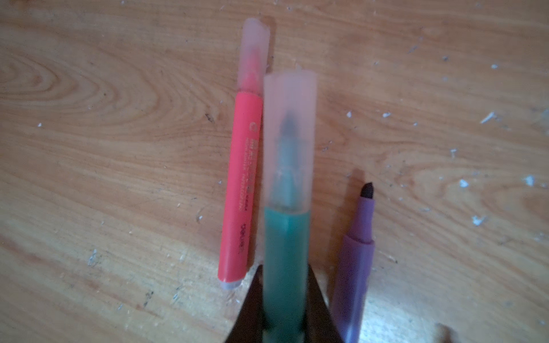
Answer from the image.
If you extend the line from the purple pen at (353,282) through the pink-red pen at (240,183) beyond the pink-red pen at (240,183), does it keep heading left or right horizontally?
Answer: left
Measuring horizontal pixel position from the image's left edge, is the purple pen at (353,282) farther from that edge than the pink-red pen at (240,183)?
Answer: yes
